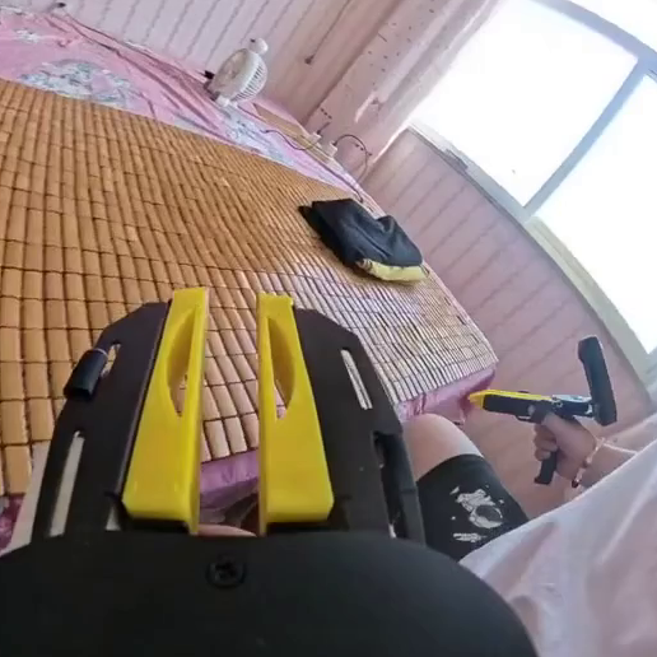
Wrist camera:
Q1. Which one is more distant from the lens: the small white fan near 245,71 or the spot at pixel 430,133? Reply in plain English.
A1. Given the small white fan near 245,71 and the spot at pixel 430,133, the farther one from the lens is the spot at pixel 430,133.

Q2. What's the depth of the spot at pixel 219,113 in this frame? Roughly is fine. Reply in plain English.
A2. From where the picture was taken, the spot at pixel 219,113 is about 118 centimetres away.

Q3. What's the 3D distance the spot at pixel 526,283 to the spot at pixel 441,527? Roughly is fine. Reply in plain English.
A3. The direct distance between the spot at pixel 526,283 and the spot at pixel 441,527 works out to 171 centimetres.

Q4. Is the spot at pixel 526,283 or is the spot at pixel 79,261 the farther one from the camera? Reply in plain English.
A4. Between the spot at pixel 526,283 and the spot at pixel 79,261, the greater distance from the camera belongs to the spot at pixel 526,283.

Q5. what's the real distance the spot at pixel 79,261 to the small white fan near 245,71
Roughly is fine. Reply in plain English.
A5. Measured point to point, the spot at pixel 79,261 and the small white fan near 245,71 are 130 centimetres apart.

